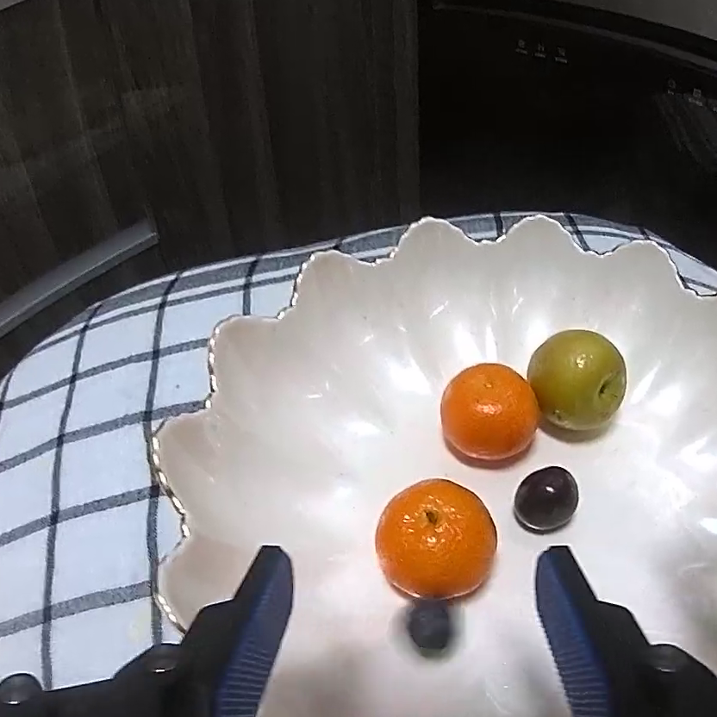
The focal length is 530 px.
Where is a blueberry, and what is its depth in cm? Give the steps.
Location: (546, 498)
Opposite edges: (515, 512), (577, 487)
Size in pixels = √((577 - 515)² + (512 - 487)²) = 67 px
True size ≈ 2.8 cm
Depth = focal length · true size / size in pixels = 530 · 2.8 / 67 = 22.1 cm
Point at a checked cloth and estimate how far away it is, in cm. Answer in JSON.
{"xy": [53, 526], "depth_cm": 22.4}
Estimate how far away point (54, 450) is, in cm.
25.5
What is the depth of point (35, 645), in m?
0.182
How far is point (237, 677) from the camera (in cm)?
7.8
